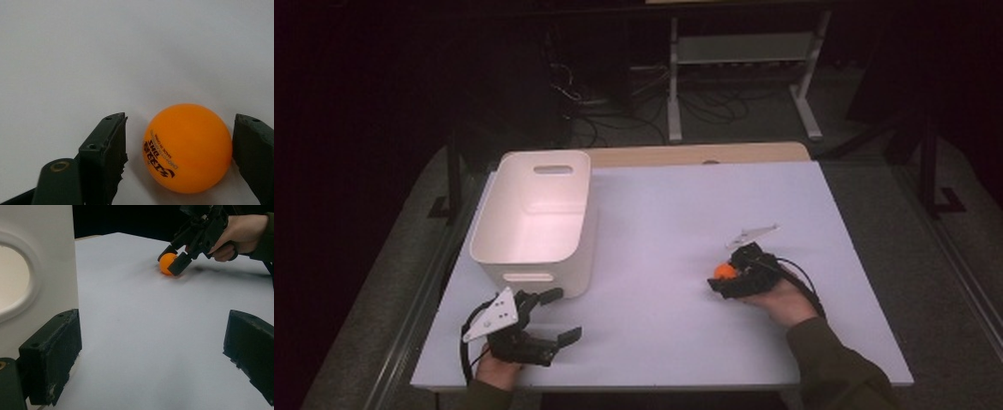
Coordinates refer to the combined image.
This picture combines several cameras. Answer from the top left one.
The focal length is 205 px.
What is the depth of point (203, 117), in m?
0.09
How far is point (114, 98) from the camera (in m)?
0.13
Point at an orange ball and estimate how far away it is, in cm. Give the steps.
Position in the image: (188, 149)
Endpoints: (143, 148), (232, 148)
Apparent span = 232 - 143 = 89 px
Actual span: about 3.6 cm
Distance = focal length * actual span / apparent span = 205 * 3.6 / 89 = 8.3 cm
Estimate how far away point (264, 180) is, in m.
0.07
